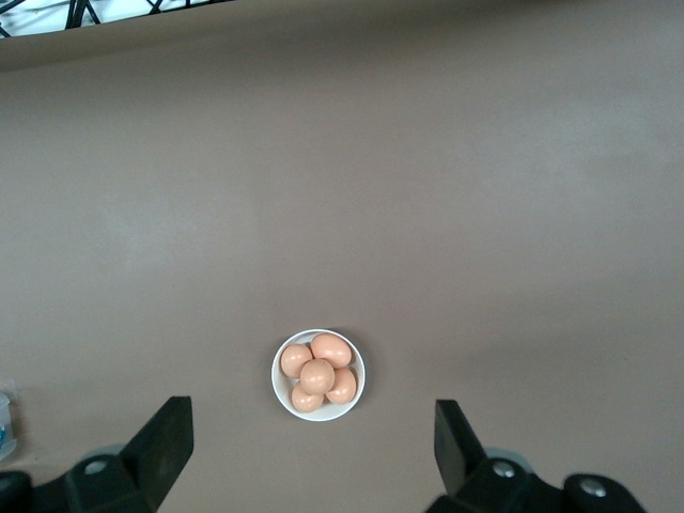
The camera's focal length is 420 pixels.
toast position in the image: Not in this picture
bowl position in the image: column 276, row 387
